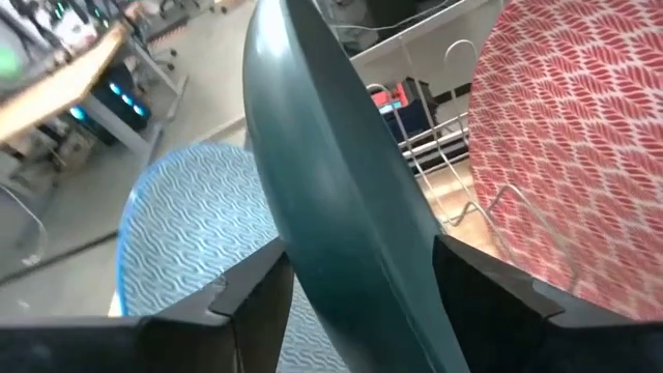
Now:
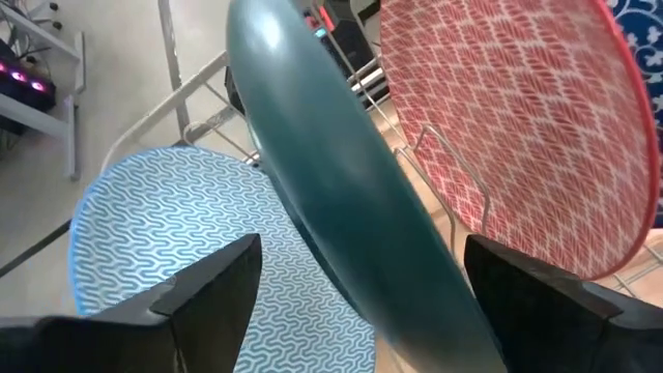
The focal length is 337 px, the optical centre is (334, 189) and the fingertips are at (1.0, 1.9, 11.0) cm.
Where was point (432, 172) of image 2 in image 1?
[502, 240]
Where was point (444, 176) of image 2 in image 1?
[516, 247]
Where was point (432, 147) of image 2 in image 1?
[507, 213]
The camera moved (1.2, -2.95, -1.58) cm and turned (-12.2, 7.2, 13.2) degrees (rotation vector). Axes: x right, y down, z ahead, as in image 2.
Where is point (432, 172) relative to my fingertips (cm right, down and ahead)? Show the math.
Same point in image 1: (502, 240)
Lens distortion: small
With the camera's turn undone = (502, 240) rotated by (12.2, -7.2, -13.2) degrees = (451, 135)
Disparity in y = 135 - 172 = -37 px
Pixels from centre = 135 - 189 = -54 px
Depth = (focal length · move down - pixels from centre · move ahead) / disparity = (337 · (-2.95) - (-54) · (-1.58)) / (-37) = (-994.15 - 85.32) / (-37) = -1079.47 / (-37) = 29.2 cm
Right of the camera = (x - centre x) · depth / focal length = (432 - 334) · 29.2 / 337 = 8.5 cm
Down from the camera = (y - centre y) · depth / focal length = (172 - 189) · 29.2 / 337 = -1.5 cm
Offset = (right, down, depth) - fingertips = (8.5, -1.5, 29.2) - (1.0, 1.9, 11.0) = (7.5, -3.4, 18.2) cm
Between the fingers? no
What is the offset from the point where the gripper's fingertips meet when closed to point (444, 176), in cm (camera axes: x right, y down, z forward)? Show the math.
Same point in image 1: (516, 247)
Lens distortion: small
With the camera's turn undone = (516, 247) rotated by (12.2, -7.2, -13.2) degrees = (464, 138)
Disparity in y = 138 - 176 = -38 px
Pixels from centre = 138 - 189 = -51 px
Depth = (focal length · move down - pixels from centre · move ahead) / disparity = (337 · (-2.95) - (-51) · (-1.58)) / (-38) = (-994.15 - 80.58) / (-38) = -1074.73 / (-38) = 28.3 cm
Right of the camera = (x - centre x) · depth / focal length = (444 - 334) · 28.3 / 337 = 9.2 cm
Down from the camera = (y - centre y) · depth / focal length = (176 - 189) · 28.3 / 337 = -1.1 cm
Offset = (right, down, depth) - fingertips = (9.2, -1.1, 28.3) - (1.0, 1.9, 11.0) = (8.2, -3.0, 17.3) cm
Between the fingers? no
